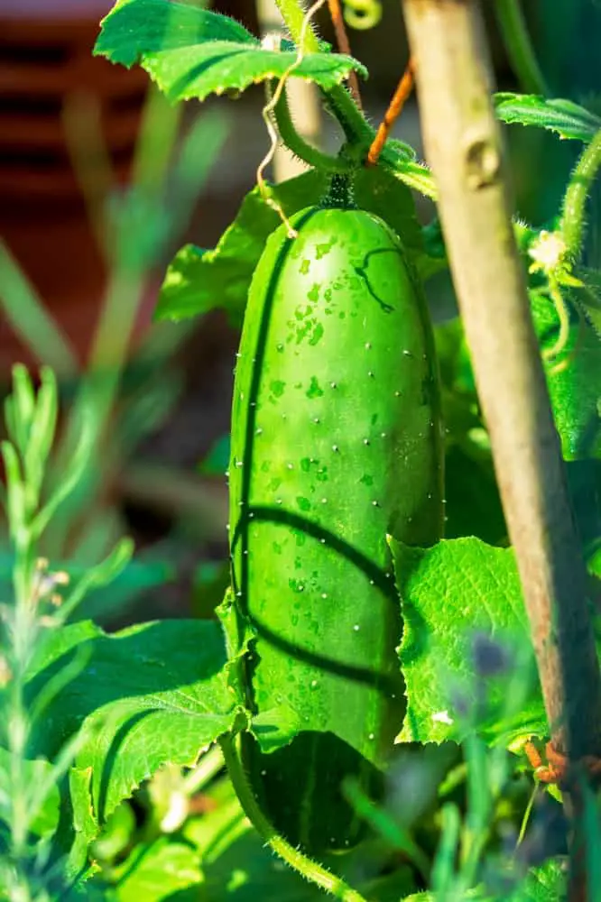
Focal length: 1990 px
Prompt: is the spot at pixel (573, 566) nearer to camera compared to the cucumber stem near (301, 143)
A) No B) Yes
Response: B)

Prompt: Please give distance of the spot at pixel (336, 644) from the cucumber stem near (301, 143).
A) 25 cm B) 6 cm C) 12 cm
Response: C)

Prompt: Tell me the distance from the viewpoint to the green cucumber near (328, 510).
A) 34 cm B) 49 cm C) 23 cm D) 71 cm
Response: B)

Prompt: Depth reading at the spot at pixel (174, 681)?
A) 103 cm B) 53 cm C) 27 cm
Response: B)

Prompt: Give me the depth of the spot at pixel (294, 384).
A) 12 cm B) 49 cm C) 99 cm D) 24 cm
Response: B)

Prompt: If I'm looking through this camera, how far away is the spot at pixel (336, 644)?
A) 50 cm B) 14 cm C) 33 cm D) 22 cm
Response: A)

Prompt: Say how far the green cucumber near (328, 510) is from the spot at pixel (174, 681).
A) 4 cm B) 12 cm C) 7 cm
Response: C)

